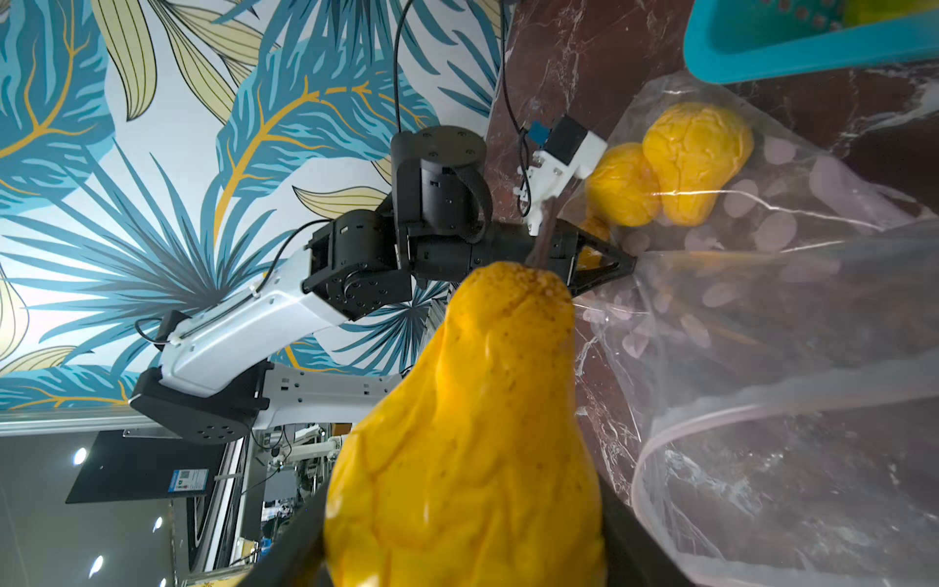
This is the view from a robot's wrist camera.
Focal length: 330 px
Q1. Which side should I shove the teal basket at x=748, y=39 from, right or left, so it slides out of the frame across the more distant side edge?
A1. right

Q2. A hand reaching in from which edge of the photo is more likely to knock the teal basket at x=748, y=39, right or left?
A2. right

